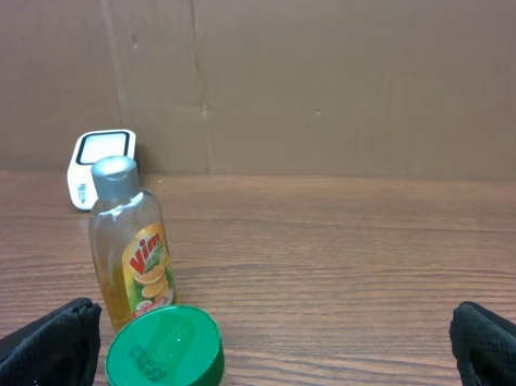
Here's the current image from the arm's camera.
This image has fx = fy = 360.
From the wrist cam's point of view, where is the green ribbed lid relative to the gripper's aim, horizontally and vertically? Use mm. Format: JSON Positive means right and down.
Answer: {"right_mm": -69, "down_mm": 101}
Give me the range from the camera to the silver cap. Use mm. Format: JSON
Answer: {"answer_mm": 251}
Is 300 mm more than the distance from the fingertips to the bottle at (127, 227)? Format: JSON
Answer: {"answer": true}
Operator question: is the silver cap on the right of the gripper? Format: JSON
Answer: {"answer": false}
